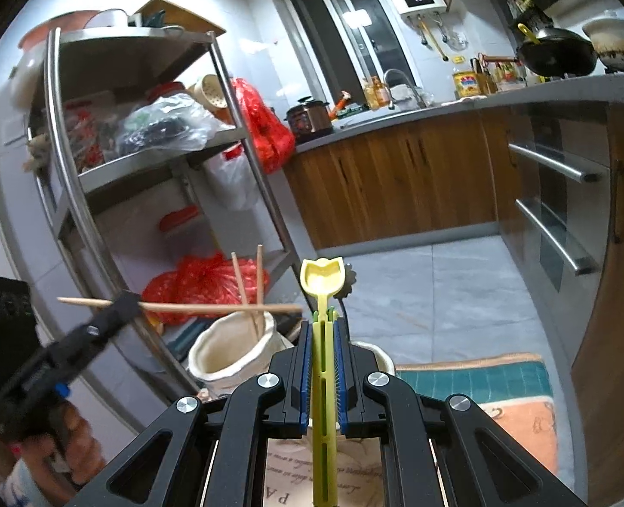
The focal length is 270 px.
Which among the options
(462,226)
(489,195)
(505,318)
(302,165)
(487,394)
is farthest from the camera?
(302,165)

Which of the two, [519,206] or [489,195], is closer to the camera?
[519,206]

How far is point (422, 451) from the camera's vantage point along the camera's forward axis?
0.151 ft

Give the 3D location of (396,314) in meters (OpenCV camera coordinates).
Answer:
(0.371, 0.265, 1.101)

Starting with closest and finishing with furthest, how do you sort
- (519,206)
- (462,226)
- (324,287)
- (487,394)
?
(324,287), (487,394), (519,206), (462,226)

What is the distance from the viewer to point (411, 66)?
1.482 meters

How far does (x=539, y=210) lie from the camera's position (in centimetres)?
60.8

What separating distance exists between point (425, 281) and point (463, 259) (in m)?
0.267

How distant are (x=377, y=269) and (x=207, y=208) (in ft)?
3.193

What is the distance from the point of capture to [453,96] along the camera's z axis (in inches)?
55.07

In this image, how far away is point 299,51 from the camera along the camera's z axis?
162.6 cm

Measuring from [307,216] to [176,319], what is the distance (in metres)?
1.264

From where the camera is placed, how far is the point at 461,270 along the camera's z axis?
1167 millimetres

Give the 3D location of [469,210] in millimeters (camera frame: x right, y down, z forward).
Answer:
(887, -253, 1300)

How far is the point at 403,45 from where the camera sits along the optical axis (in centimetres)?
142.7

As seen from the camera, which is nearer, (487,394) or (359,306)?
(487,394)

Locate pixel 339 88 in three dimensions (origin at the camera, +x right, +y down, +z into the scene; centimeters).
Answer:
(20.4, -132.7, 182.1)

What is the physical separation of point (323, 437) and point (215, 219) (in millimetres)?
1083

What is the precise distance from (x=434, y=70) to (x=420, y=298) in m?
1.557

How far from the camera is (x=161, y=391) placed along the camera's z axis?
694 mm

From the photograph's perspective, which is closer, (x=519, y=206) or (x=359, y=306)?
(x=519, y=206)

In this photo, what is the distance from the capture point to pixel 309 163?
1.526 meters

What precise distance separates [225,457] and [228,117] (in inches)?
53.24
